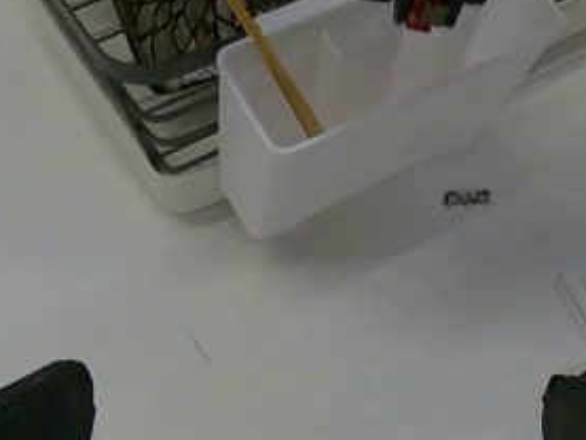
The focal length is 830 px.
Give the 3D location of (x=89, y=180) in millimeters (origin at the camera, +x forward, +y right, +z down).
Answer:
(477, -113, -21)

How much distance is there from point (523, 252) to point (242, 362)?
0.17m

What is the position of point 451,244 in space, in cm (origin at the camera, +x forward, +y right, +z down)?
(45.7, 8.8, 1.4)

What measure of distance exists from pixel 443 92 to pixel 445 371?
5.71 inches

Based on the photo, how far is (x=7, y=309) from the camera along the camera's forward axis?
0.43 metres

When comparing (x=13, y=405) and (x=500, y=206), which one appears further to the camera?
(x=500, y=206)

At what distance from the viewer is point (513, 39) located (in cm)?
37.5

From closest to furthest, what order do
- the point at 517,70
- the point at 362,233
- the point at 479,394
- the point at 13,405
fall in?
the point at 13,405 < the point at 517,70 < the point at 479,394 < the point at 362,233

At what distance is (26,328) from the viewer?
1.392 feet

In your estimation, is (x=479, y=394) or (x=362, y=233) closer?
(x=479, y=394)

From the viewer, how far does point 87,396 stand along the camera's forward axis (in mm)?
151

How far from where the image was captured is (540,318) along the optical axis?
16.98 inches

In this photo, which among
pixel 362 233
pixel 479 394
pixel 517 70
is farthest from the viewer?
pixel 362 233

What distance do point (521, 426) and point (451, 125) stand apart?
0.15 metres

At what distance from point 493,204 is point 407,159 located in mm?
84

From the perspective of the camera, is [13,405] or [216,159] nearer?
[13,405]

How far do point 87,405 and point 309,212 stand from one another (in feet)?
0.87

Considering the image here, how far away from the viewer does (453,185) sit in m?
0.48

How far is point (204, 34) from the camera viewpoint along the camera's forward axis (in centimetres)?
44.5

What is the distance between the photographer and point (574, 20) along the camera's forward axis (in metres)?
0.53

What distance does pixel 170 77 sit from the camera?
1.100 ft

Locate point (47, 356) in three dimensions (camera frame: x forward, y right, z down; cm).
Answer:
(41.5, -12.1, 6.8)

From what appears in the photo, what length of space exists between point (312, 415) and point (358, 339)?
0.05 meters
